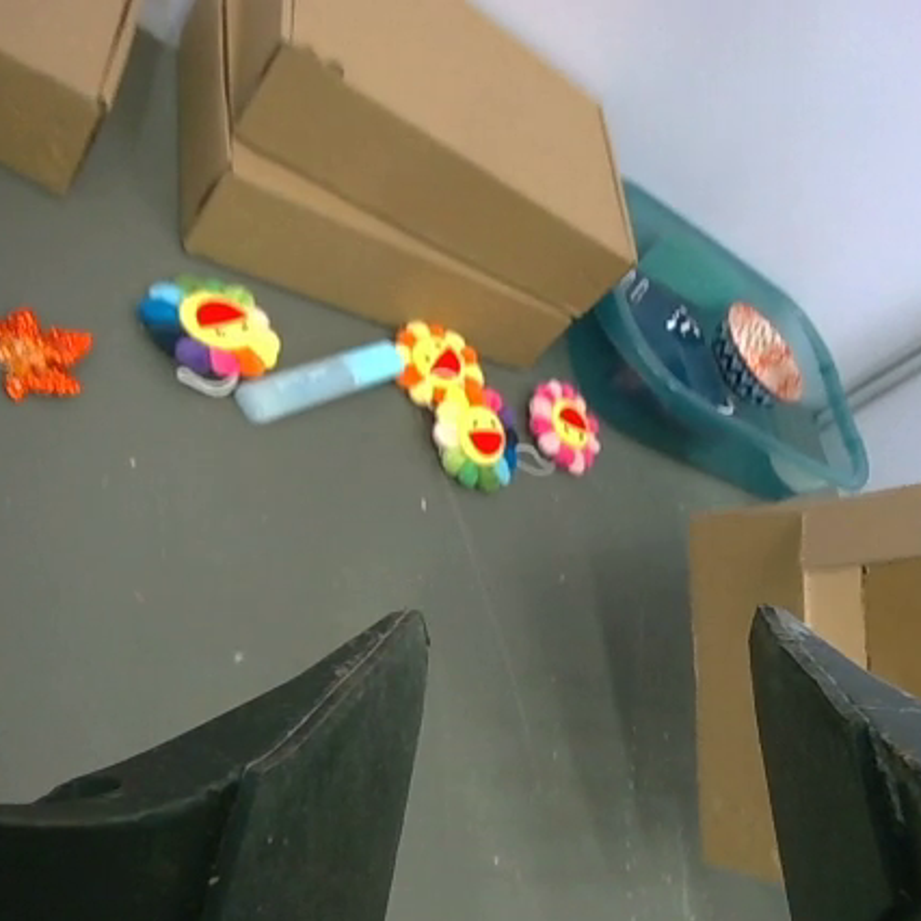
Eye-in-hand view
To reach the pale blue tube, does the box @ 14,81 need to go left or right, judging by the image? Answer: right
in the photo, does the box @ 14,81 have to go down or up to get to the pale blue tube? Answer: down
